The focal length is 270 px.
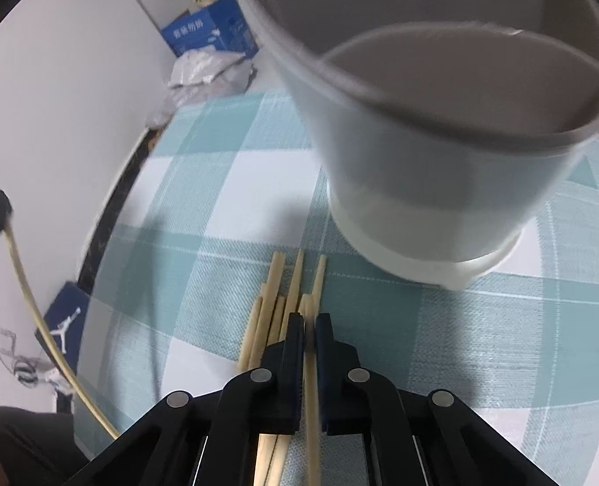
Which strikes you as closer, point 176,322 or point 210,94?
point 176,322

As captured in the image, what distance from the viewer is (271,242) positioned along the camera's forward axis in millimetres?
156

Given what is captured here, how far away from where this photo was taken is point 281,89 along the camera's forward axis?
0.214 m

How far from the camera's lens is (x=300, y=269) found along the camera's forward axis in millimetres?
144

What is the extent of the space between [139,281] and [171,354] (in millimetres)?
63

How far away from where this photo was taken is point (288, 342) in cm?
9.3

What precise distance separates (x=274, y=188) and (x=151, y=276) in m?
0.107

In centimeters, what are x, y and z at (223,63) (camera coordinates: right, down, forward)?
(-30.5, -70.3, 86.2)

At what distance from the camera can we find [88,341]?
0.549 ft

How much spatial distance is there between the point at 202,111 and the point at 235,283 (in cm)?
18.9

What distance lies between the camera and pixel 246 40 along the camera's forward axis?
39.11 inches

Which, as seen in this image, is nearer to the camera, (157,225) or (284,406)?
(284,406)

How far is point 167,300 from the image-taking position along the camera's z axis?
0.526ft

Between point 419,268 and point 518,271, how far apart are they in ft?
0.200

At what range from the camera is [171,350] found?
0.146 m

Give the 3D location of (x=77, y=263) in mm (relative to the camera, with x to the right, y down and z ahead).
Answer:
(-816, 65, 746)

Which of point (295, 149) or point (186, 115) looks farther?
point (186, 115)

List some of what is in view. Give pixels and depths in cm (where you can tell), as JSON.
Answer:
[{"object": "utensil holder", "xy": [434, 144]}, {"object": "single chopstick", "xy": [311, 407], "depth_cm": 10.5}]
